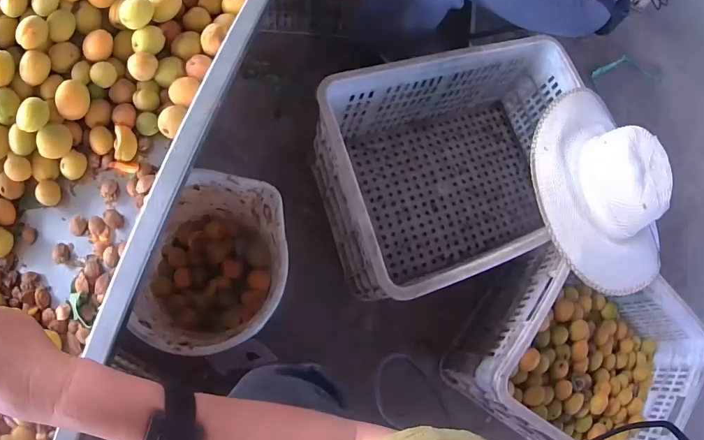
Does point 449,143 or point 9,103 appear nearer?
point 9,103

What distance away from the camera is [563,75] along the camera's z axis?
2.595ft

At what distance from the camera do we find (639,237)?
0.673 metres

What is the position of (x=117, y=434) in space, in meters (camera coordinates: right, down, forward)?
(-0.135, 0.141, 0.214)

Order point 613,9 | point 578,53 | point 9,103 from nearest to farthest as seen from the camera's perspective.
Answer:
point 9,103
point 613,9
point 578,53

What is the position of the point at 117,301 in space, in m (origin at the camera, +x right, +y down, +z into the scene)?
(-0.220, 0.086, 0.364)

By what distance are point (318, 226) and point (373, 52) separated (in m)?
0.403

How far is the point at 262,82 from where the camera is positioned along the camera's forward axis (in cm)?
92.7

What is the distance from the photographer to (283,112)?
92.0 centimetres

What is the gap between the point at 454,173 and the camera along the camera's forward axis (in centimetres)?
95.6

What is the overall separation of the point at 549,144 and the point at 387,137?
374 millimetres

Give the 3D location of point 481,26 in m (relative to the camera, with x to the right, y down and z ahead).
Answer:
(0.382, -0.521, 1.078)

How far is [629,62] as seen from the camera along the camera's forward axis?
47.56 inches

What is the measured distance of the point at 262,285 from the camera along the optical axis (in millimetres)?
744

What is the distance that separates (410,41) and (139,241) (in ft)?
1.985

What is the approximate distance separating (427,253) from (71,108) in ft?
2.376

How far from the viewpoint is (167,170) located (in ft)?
1.311

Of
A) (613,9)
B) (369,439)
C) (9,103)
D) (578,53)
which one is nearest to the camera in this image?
(369,439)

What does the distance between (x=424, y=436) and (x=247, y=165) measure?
73.2cm

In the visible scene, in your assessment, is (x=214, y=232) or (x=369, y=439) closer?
(x=369, y=439)

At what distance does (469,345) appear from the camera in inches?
31.69

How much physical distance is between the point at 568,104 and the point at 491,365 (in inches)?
19.08

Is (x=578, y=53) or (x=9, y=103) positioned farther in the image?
(x=578, y=53)
